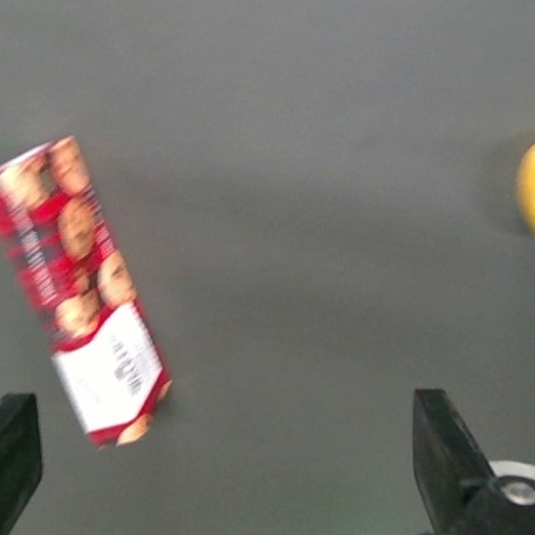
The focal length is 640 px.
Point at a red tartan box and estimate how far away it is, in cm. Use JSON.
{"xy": [40, 202], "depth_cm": 48.8}
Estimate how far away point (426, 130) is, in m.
0.512
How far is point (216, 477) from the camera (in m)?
0.613
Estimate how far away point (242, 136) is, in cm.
52.5
